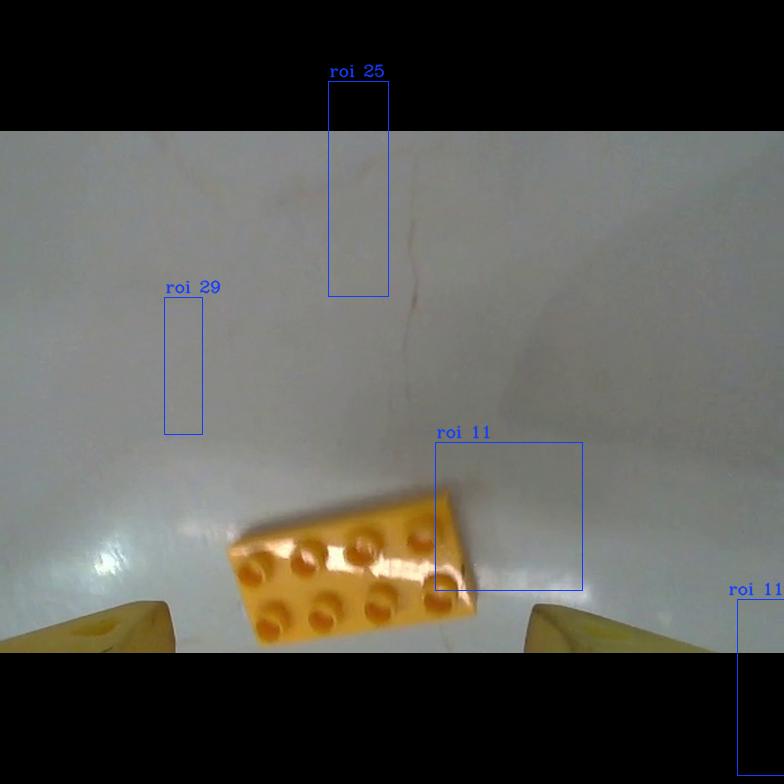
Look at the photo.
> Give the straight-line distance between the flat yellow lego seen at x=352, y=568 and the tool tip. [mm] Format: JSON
{"answer_mm": 47}
